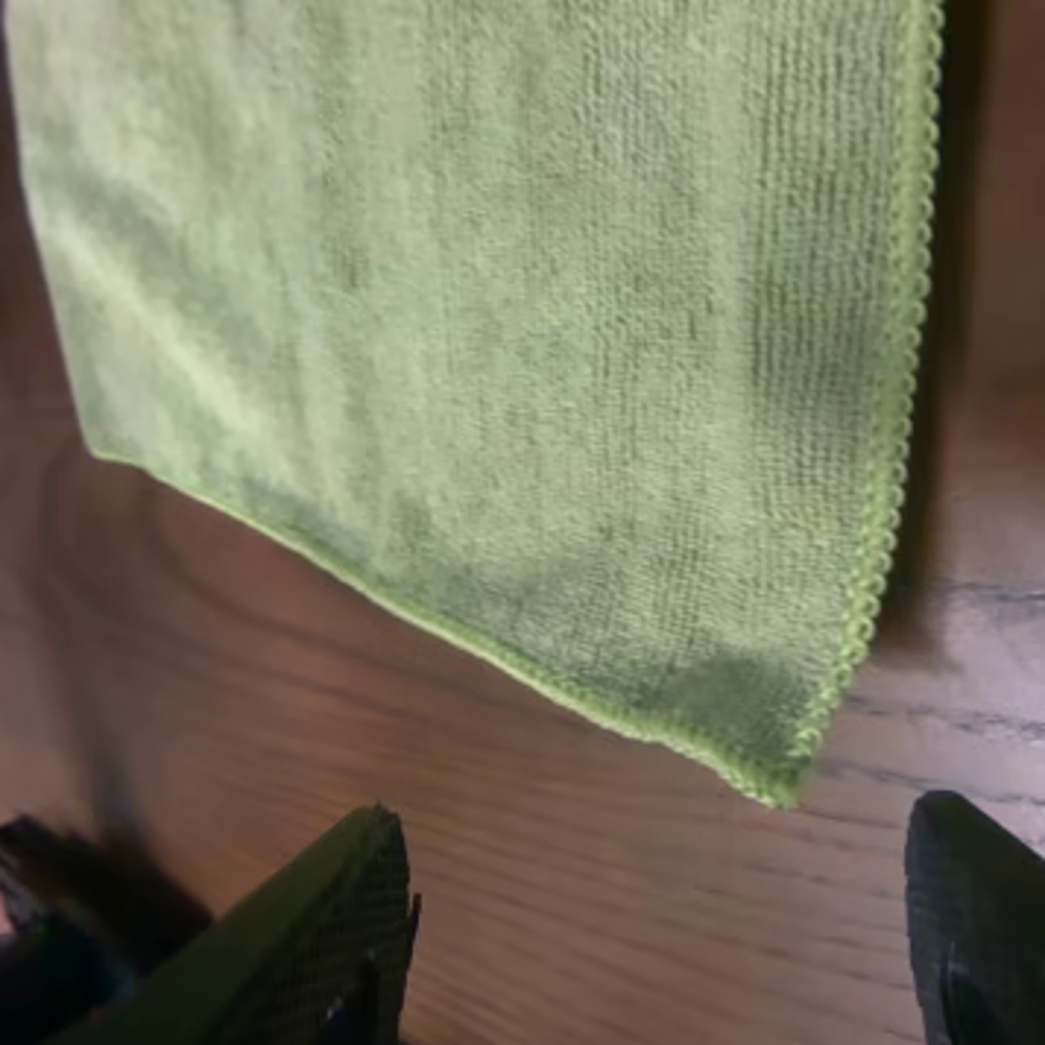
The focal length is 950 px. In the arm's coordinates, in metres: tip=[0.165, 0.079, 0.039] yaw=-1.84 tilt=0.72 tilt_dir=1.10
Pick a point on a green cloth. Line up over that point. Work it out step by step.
Green cloth: at (487, 247)
Where the gripper would land: (896, 683)
Offset right in the picture ≈ -0.085 m
Offset up in the picture ≈ 0.060 m
Picture right, in the arm's axes = (cos(yaw), sin(yaw)) = (cos(-1.84), sin(-1.84)) = (-0.266, -0.964)
Picture up, in the arm's axes = (-sin(yaw), cos(yaw)) = (0.964, -0.266)
Move = offset right × picture right + offset up × picture up = -0.085 × (-0.266, -0.964) + 0.060 × (0.964, -0.266) = (0.080, 0.066) m
New position = tip + move = (0.165, 0.079) + (0.080, 0.066) = (0.245, 0.145) m
Length of the move = √(0.080² + 0.066²) = 0.104 m
Lined up to begin with (within 0.02 m)? 0.104 ≥ 0.02, so no
